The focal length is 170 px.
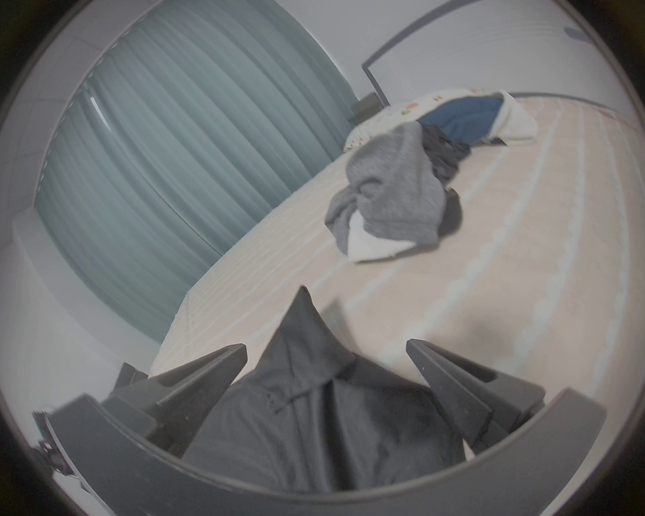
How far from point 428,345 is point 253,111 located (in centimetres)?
150.2

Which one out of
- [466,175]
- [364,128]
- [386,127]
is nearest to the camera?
[466,175]

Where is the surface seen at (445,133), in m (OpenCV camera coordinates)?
(0.241, -0.242, 0.247)

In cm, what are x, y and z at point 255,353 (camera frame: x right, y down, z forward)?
(-9.9, 14.2, 23.0)

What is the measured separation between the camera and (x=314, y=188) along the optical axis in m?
0.75

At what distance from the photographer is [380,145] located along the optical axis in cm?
20.9

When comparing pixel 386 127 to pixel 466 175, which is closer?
pixel 466 175

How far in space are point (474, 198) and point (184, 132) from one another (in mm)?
1609

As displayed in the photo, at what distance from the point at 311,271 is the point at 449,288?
0.679 feet

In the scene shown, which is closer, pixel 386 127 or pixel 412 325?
pixel 412 325

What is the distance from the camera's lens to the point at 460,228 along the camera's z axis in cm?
17.2

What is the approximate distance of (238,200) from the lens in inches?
47.76

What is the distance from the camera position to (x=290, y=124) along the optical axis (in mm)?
1070

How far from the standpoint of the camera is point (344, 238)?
0.26 meters

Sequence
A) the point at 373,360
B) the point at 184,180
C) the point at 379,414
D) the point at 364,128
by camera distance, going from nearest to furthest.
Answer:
the point at 379,414, the point at 373,360, the point at 364,128, the point at 184,180

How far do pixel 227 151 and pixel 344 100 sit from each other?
1011mm

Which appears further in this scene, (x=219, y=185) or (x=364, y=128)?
(x=219, y=185)

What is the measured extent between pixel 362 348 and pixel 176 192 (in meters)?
1.57

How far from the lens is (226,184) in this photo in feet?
3.74

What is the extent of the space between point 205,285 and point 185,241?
0.72 metres

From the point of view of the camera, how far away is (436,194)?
0.507 feet

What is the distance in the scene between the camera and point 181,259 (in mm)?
1268

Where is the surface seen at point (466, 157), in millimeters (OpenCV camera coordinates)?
(285, -198, 249)
